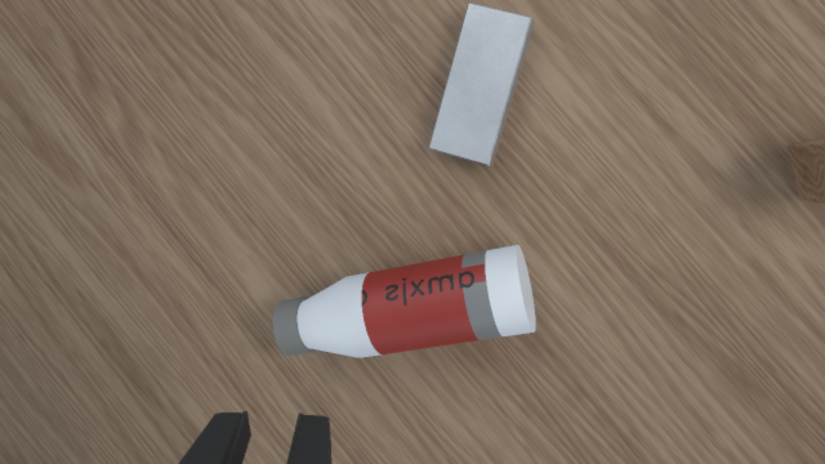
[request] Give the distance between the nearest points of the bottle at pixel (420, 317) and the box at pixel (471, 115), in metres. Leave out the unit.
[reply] 0.04
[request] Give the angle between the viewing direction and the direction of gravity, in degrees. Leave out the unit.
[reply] 16
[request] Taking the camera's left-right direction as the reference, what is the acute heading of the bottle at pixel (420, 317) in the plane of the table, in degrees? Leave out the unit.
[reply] 13
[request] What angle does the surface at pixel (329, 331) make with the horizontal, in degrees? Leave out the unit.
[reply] 19
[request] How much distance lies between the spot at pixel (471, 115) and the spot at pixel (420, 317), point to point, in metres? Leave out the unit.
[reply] 0.10
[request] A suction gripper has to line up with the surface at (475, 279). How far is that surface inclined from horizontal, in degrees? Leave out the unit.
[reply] 33
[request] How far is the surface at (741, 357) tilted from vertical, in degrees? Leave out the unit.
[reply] 90
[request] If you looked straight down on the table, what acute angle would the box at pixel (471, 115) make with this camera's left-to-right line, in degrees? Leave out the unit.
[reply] 74
